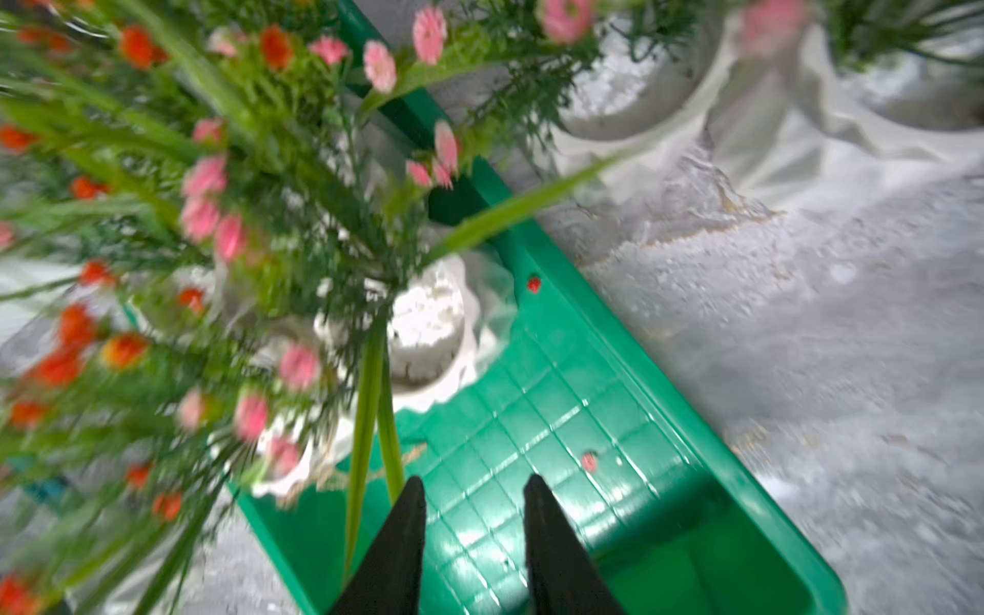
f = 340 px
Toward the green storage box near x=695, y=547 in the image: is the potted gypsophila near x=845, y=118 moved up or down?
down
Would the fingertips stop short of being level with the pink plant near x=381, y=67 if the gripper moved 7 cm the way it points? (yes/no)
No.
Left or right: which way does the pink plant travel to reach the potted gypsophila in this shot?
right
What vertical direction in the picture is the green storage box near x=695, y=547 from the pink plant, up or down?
down
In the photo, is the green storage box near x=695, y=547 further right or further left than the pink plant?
right
